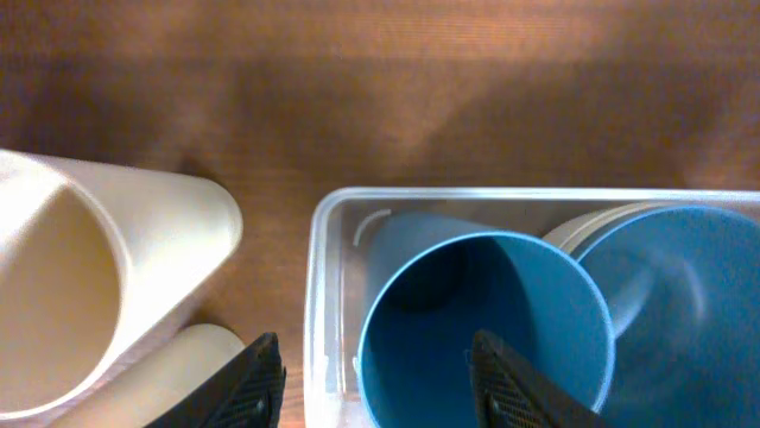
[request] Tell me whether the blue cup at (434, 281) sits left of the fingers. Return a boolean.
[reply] False
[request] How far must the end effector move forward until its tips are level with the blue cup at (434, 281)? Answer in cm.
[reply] About 16.2 cm along the axis.
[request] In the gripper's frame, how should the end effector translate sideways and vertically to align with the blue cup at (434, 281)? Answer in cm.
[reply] Move 3.9 cm right and 9.6 cm down.
